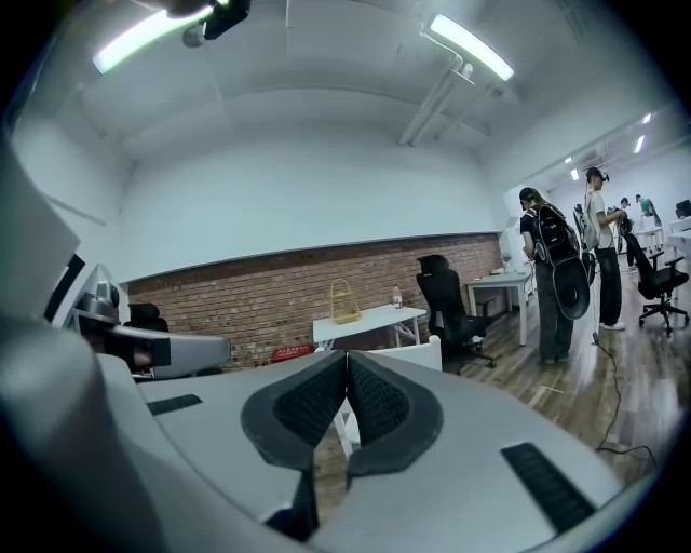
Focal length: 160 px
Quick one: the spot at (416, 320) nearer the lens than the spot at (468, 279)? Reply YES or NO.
YES
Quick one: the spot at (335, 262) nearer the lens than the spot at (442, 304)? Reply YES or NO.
NO
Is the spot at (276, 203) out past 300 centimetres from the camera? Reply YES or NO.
NO
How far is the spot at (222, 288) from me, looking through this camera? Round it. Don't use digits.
One hundred thirty-six centimetres
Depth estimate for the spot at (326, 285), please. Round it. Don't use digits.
One hundred fifty-seven centimetres
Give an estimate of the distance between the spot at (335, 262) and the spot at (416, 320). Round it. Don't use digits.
Ninety centimetres
